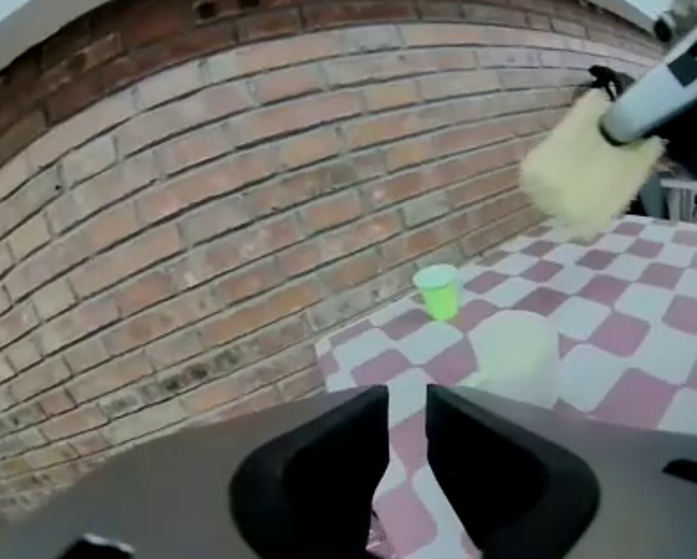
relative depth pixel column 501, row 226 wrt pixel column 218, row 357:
86 millimeters
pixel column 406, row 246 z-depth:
548 millimeters
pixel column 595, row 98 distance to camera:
107 millimeters
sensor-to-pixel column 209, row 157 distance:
418 millimeters
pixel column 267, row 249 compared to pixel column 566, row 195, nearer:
pixel column 566, row 195
